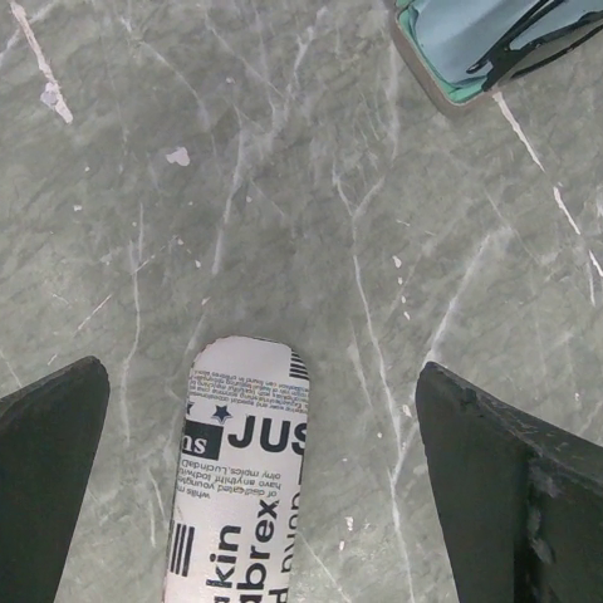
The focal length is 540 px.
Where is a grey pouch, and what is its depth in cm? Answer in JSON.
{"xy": [246, 503], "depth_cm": 25.7}
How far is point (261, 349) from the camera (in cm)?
27.0
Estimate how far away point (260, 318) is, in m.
0.301
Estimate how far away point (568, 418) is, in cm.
30.0
